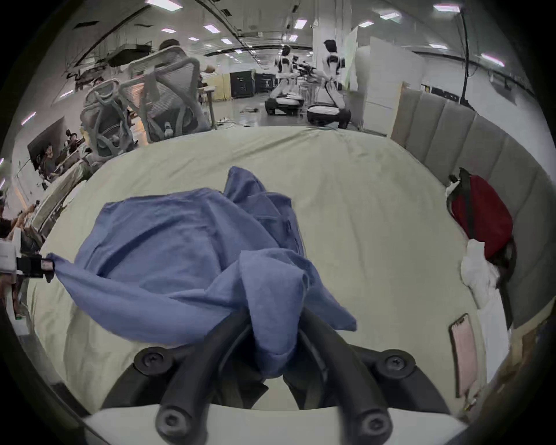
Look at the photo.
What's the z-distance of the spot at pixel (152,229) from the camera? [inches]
about 11.0 inches
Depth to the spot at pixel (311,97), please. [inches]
about 108.8 inches
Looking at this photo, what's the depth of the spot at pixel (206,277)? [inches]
about 8.6 inches
